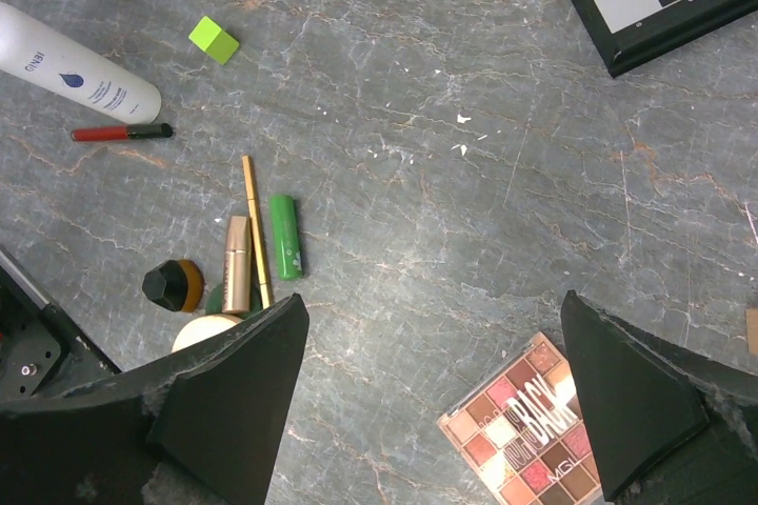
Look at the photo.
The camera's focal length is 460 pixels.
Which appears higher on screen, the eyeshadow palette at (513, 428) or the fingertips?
The fingertips are higher in the picture.

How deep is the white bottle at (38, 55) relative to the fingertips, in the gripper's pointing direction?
23.0 centimetres.

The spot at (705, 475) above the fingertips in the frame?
No.

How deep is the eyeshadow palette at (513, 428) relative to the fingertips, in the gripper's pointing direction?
2.5 centimetres.

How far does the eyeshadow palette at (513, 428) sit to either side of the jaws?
Estimate: 5.5 centimetres to the right.

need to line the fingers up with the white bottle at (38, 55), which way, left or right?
I'm going with left.

